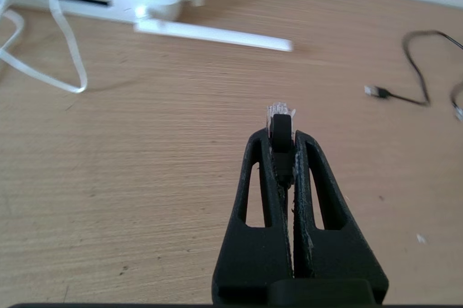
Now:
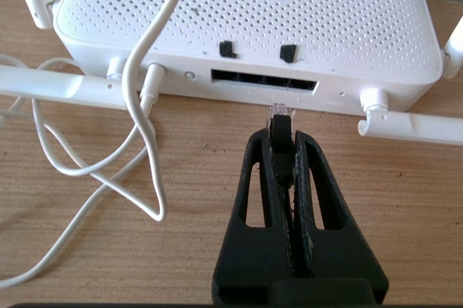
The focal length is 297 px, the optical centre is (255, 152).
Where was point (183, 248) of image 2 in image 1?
[52, 106]
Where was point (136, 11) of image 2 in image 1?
out of view
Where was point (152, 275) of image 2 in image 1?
[34, 116]
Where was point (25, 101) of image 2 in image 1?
out of view
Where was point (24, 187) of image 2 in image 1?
out of view
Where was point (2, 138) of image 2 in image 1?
out of view
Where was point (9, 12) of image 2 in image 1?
out of view
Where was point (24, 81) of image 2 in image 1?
out of view
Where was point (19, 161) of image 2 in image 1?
out of view
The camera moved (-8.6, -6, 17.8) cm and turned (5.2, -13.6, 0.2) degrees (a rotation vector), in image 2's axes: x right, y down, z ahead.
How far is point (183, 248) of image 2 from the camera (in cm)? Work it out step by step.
In image 1: (52, 106)
Lens distortion: small
Corrected for the turn = (52, 106) rotated by (-5.2, 13.6, -0.2) degrees = (144, 138)
Disparity in y = 138 - 248 = -110 px
Pixels from centre = 138 - 152 = -14 px
Depth = (focal length * move down - pixels from centre * move ahead) / disparity = (297 * (-6) - (-14) * 17.8) / (-110) = (-1782 - (-249.2)) / (-110) = -1532.8 / (-110) = 13.9 cm
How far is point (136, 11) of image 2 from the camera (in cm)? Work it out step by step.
In image 1: out of view, so can't triangulate
Depth ≈ 15.1 cm
